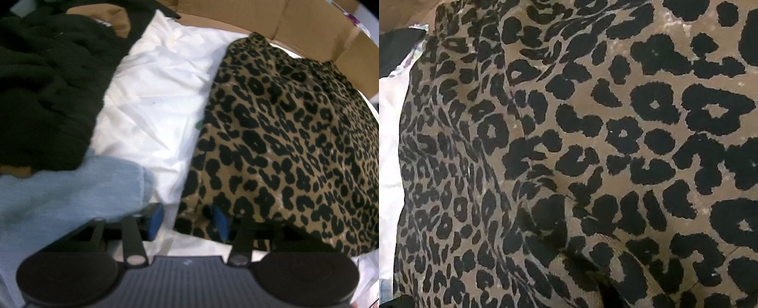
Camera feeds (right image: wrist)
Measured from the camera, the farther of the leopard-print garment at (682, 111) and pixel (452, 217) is pixel (452, 217).
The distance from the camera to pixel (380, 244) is 0.446 m.
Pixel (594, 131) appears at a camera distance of 0.191 m.
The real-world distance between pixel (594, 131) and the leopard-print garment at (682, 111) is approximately 0.048 m.
